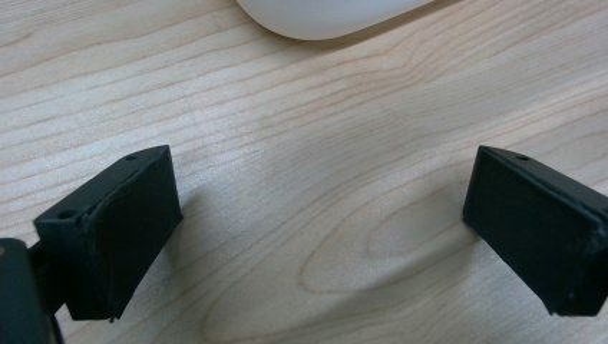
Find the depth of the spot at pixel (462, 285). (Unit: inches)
3.8
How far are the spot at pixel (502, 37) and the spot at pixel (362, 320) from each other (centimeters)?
13.1
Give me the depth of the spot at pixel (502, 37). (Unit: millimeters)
134
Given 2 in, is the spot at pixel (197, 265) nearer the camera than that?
no
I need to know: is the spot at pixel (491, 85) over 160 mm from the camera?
no
